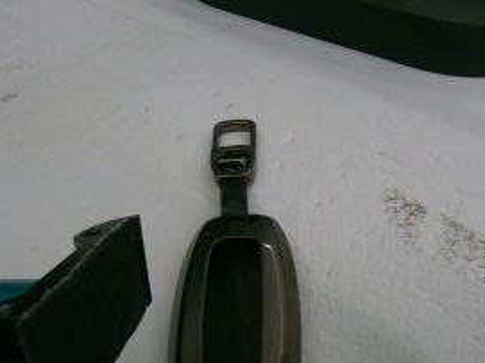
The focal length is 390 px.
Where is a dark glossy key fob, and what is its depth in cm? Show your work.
Pixel: (235, 312)
Edge pixels: (181, 274), (296, 274)
Span in the image = 296 - 181 = 115 px
Physical span ≈ 3.8 cm
Depth = focal length × physical span / span in the image = 390 × 3.8 / 115 = 12.9 cm
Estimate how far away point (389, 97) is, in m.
0.21
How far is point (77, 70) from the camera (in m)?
0.23
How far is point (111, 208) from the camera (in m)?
0.17
